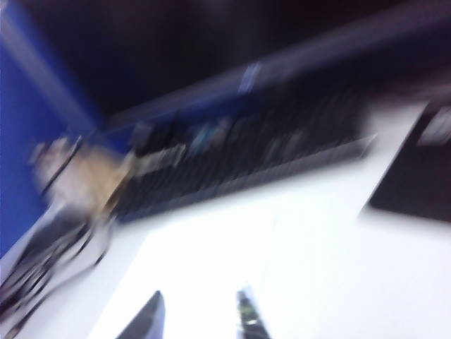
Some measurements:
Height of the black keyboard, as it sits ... 51 mm.
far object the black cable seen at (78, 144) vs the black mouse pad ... The black cable.
